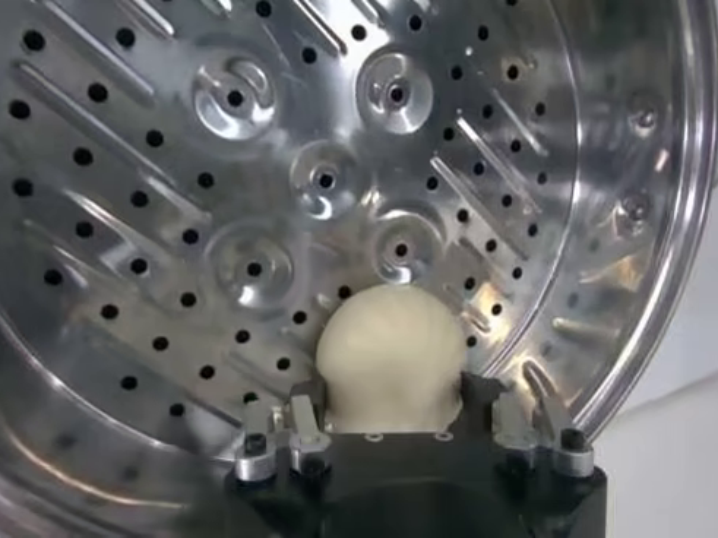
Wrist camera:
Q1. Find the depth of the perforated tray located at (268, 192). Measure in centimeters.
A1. About 21.3 cm from the camera.

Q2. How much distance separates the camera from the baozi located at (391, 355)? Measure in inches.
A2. Maybe 9.0 in.

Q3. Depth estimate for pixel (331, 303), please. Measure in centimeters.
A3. 23.3 cm, roughly.

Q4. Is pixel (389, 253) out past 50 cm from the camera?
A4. no

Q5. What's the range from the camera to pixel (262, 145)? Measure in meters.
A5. Estimated at 0.208 m.

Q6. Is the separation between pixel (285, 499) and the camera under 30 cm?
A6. yes

